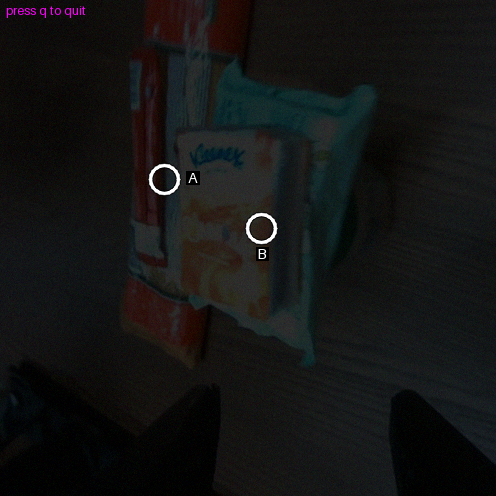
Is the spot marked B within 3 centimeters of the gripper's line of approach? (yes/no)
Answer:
yes
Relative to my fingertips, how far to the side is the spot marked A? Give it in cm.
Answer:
10.5 left
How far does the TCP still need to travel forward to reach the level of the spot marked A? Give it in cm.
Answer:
24.8
